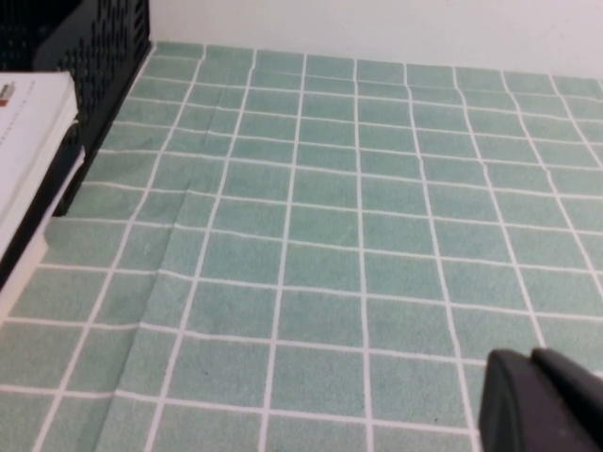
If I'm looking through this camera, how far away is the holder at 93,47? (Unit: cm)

37.9 cm

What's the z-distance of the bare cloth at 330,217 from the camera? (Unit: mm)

370 mm

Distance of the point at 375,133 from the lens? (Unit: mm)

450 mm

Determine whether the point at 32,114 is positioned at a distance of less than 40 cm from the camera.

yes

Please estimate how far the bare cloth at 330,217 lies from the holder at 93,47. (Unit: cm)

19.2 cm

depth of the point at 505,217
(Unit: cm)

38.7 cm

